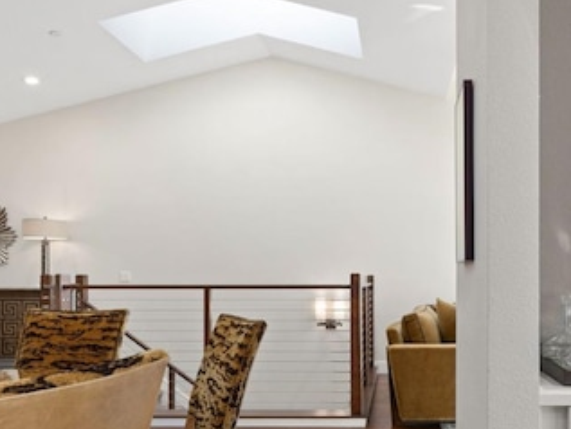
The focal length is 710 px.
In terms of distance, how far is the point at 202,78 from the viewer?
8337 mm

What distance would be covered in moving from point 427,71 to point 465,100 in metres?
5.20

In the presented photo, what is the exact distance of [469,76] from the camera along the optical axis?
226cm

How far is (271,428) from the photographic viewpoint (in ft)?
16.6

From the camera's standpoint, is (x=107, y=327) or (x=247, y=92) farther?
(x=247, y=92)

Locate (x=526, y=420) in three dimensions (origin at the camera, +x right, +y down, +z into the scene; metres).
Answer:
(0.62, 0.53, 1.72)

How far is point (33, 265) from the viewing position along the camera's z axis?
334 inches

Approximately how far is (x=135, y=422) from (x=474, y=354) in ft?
4.11

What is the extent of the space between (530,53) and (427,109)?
20.0 feet

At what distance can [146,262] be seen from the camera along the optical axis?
324 inches

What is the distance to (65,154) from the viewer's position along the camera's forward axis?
335 inches

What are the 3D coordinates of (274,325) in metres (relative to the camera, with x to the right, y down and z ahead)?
(-0.11, 1.23, 7.91)

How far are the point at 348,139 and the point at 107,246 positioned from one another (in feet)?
9.63

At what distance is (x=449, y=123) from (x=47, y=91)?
421 cm

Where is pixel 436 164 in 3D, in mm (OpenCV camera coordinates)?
(1659, -546, 7686)

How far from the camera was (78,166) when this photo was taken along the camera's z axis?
8.47 meters

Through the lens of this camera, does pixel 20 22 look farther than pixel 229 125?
No

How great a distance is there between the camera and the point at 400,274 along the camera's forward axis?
767 cm

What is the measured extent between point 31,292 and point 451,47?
14.7 feet

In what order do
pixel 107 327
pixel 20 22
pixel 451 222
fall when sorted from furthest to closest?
pixel 451 222, pixel 20 22, pixel 107 327

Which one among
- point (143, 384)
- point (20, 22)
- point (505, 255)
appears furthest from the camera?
point (20, 22)

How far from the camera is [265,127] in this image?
26.6 feet
